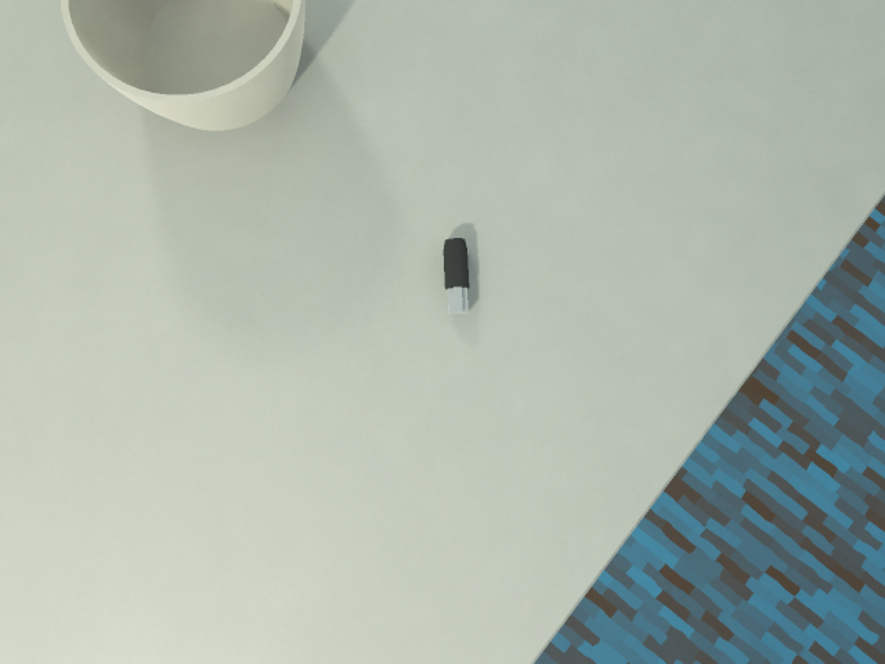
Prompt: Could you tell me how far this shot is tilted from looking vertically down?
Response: 8°

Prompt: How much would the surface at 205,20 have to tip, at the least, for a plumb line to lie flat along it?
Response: 90°

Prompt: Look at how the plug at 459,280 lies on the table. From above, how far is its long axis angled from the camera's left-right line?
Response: 88°

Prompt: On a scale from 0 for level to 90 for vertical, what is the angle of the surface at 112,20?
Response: 77°

